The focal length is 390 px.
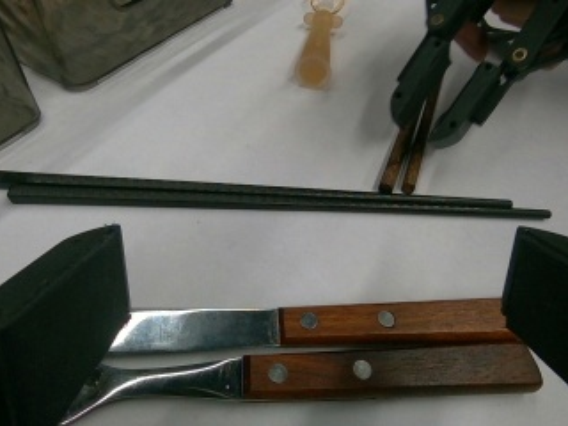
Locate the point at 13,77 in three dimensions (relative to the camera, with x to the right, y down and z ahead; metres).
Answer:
(-0.117, -0.059, 0.164)

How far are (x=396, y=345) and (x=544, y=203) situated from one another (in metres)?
0.122

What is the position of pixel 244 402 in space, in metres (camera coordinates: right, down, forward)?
(-0.012, 0.058, 0.118)

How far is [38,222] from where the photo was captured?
150 mm

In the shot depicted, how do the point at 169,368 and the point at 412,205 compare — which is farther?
the point at 412,205

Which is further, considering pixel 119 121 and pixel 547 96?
pixel 547 96

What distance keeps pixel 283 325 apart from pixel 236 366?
0.020 metres

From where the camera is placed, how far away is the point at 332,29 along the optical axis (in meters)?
0.279

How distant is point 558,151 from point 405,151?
97 mm

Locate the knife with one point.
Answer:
(329, 322)

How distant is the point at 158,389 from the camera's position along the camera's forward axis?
114 millimetres

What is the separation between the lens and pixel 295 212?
0.556 feet

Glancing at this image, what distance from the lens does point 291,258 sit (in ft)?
0.507

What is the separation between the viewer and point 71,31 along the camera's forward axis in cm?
18.2

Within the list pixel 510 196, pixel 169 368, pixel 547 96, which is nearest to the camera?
pixel 169 368

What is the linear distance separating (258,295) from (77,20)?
6.13 inches

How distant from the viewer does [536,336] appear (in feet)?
0.251

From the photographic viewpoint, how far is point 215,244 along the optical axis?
155 mm
